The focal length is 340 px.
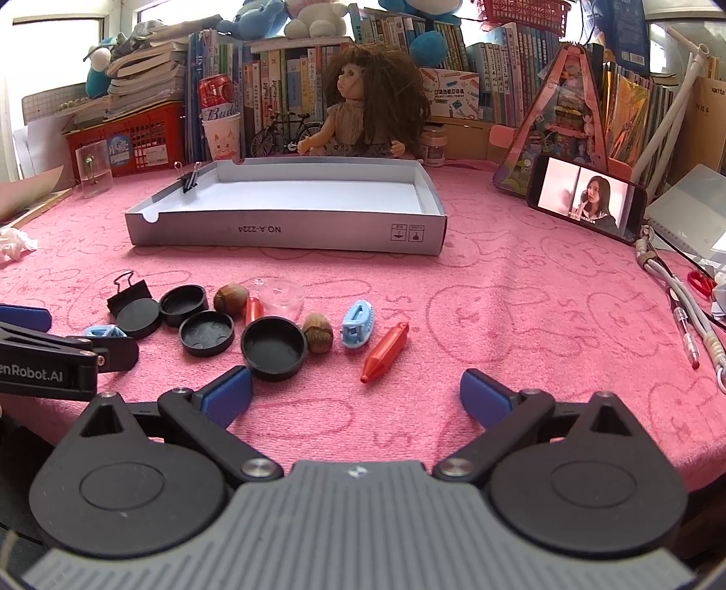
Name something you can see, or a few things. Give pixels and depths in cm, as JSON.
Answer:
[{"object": "hazelnut", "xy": [317, 332], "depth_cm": 17.4}, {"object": "binder clip", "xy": [189, 179], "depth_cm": 37.6}]

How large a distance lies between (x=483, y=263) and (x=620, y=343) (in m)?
0.132

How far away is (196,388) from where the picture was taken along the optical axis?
153mm

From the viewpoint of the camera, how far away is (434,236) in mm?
264

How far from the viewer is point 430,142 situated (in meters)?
0.539

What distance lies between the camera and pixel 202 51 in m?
0.503

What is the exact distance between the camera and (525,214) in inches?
15.03

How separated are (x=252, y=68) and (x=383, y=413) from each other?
688mm

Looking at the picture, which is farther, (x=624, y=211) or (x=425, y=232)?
(x=624, y=211)

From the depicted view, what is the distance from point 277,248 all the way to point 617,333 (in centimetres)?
27.6

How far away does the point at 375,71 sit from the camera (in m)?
0.443

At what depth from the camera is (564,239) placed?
322 mm

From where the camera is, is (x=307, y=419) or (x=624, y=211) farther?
(x=624, y=211)

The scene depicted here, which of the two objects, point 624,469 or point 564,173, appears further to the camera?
point 564,173

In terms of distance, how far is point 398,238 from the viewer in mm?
267

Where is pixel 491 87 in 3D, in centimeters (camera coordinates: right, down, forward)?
(25.4, -39.0, 53.2)

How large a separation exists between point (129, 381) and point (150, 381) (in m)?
0.015

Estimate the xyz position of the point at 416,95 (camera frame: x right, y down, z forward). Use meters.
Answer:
(0.089, -0.303, 0.463)
